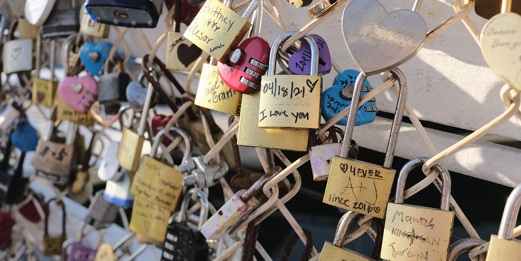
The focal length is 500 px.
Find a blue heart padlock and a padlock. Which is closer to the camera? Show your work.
Blue heart padlock: at (344, 99), depth ≈ 33.3 cm
Padlock: at (362, 172), depth ≈ 30.2 cm
Comparison: 30.2 < 33.3
Closer to the camera: padlock
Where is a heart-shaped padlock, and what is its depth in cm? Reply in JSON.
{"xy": [246, 65], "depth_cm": 33.0}
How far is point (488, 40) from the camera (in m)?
0.258
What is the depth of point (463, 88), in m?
0.337
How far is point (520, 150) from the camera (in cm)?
32.9
